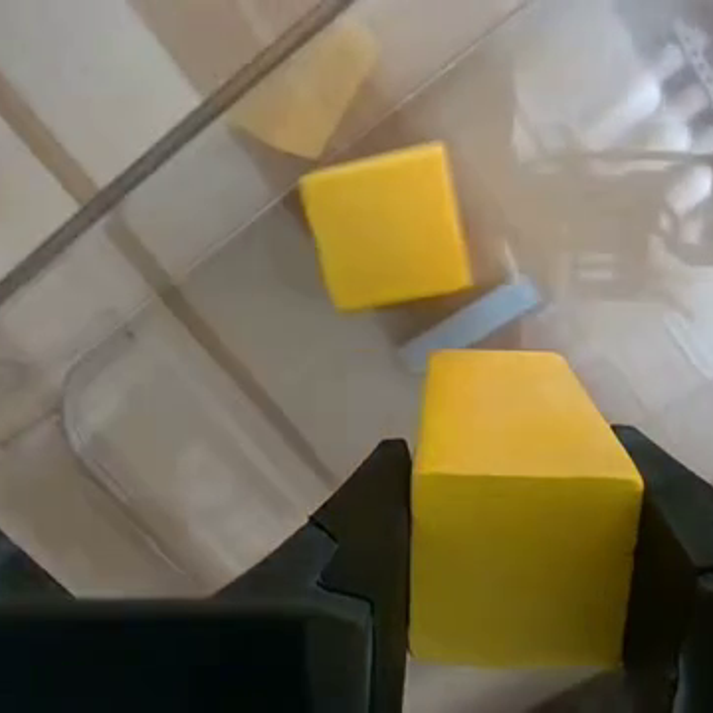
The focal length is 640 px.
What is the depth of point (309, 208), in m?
0.13
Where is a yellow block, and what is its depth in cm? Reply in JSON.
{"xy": [525, 496], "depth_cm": 7.5}
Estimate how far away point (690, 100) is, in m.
0.15
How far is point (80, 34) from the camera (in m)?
0.14
